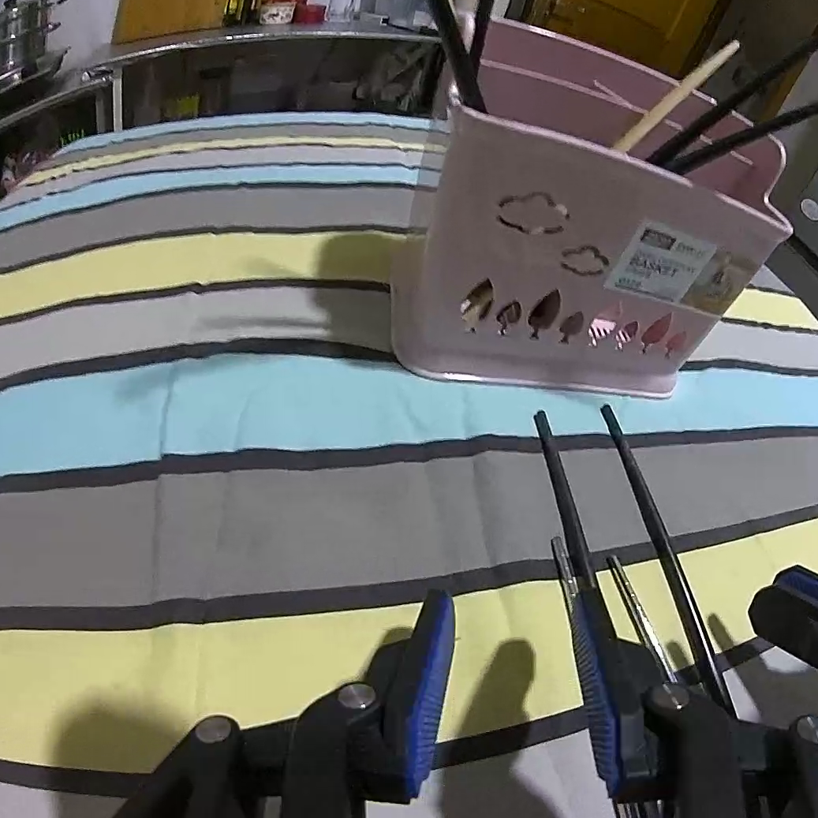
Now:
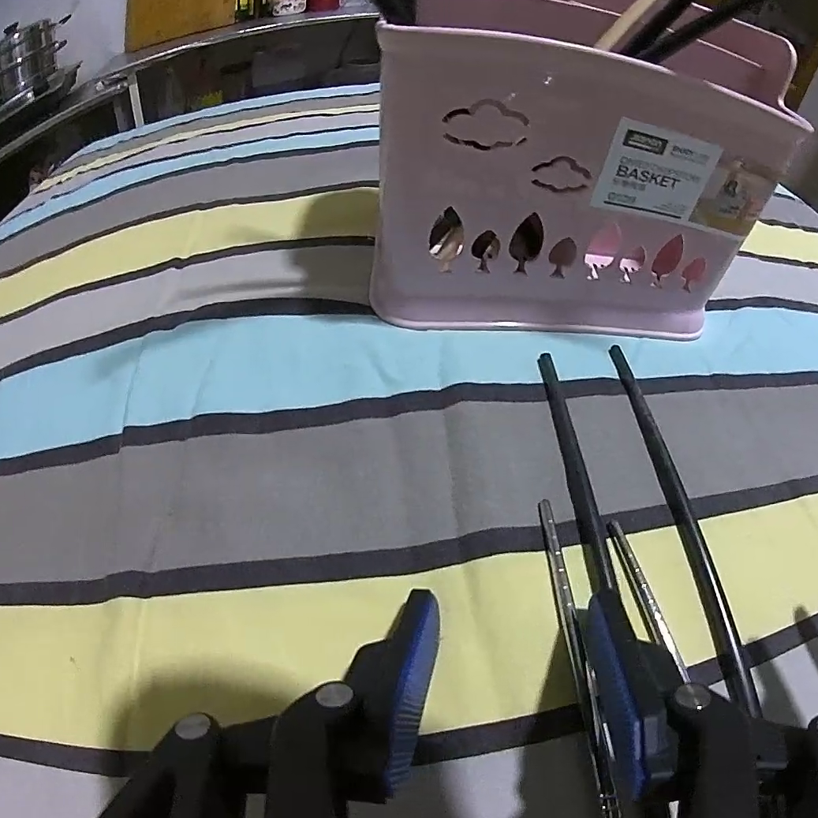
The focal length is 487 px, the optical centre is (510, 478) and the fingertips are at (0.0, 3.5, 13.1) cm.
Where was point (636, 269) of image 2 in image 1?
[629, 339]
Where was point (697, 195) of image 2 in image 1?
[690, 282]
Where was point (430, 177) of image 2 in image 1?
[475, 251]
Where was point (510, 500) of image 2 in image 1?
[531, 536]
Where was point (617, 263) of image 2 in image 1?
[614, 333]
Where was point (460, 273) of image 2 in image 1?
[482, 333]
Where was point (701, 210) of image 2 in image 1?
[691, 294]
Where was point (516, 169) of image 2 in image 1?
[549, 253]
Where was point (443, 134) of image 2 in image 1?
[496, 216]
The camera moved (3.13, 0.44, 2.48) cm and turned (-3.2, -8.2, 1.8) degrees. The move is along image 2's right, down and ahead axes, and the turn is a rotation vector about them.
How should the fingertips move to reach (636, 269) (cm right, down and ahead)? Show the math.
In image 1: (629, 339)
Lens distortion: too large to triangulate
Depth ≈ 16.7 cm
Right of the camera ≈ 4.8 cm
Down from the camera ≈ -7.9 cm
Offset = (right, down, depth) - fingertips = (4.8, -7.9, 16.7) - (0.0, 3.5, 13.1) = (4.8, -11.4, 3.6) cm
Is that point where the fingertips would close? no
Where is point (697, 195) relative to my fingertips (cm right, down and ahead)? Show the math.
In image 1: (690, 282)
Lens distortion: too large to triangulate
Depth ≈ 13.7 cm
Right of the camera ≈ 6.4 cm
Down from the camera ≈ -9.7 cm
Offset = (right, down, depth) - fingertips = (6.4, -9.7, 13.7) - (0.0, 3.5, 13.1) = (6.4, -13.2, 0.6) cm
Is that point where the fingertips would close? no
